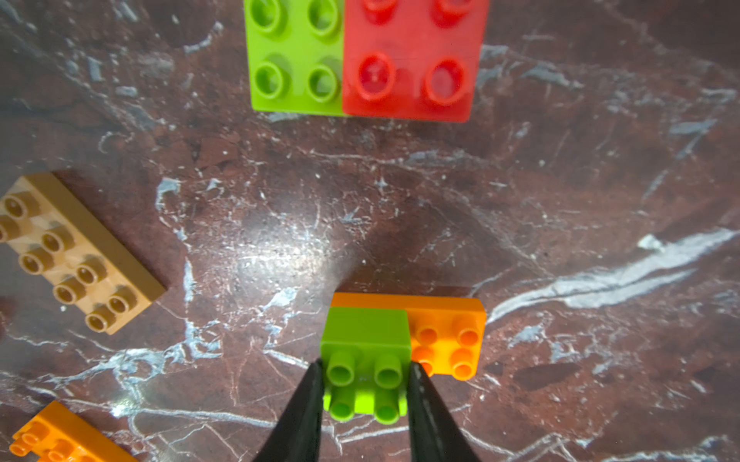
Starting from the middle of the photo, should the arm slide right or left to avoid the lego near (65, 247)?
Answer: right
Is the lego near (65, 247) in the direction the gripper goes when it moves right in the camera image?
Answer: no
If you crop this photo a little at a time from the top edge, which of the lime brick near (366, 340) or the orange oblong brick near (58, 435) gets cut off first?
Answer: the lime brick
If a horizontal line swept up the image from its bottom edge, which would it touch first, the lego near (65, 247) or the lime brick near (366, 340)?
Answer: the lime brick
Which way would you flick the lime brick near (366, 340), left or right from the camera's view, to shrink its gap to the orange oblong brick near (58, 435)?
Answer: left
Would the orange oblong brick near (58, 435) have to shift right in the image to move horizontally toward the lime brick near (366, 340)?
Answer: yes
